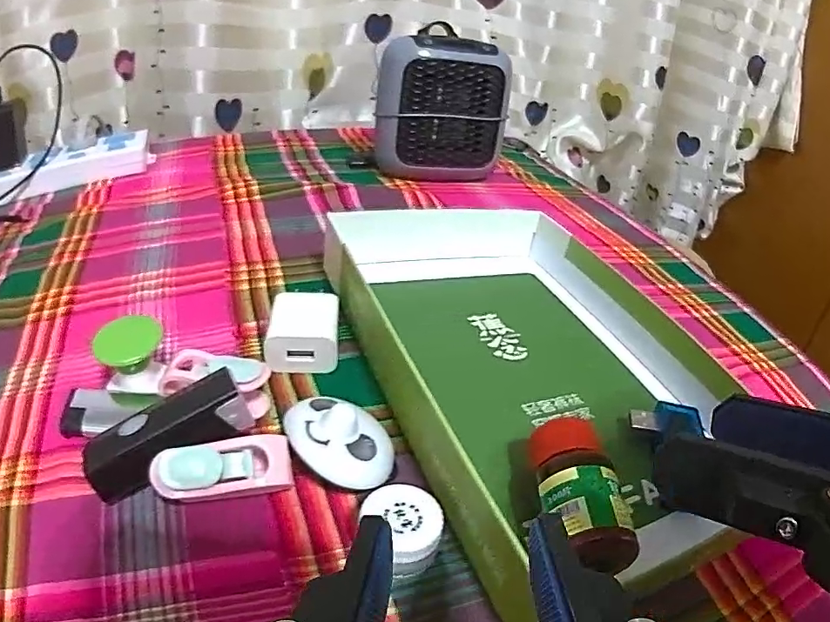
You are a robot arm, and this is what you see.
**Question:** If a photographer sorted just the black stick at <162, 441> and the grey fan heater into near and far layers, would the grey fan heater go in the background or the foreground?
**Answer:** the background

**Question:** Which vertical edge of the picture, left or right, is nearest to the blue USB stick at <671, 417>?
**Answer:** right

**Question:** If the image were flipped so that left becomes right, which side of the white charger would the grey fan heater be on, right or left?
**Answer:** left

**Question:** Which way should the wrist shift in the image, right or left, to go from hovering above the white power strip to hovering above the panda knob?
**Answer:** right

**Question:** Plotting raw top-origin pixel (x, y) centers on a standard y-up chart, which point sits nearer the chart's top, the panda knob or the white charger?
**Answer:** the panda knob

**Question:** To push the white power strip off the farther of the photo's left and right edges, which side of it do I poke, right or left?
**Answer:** left

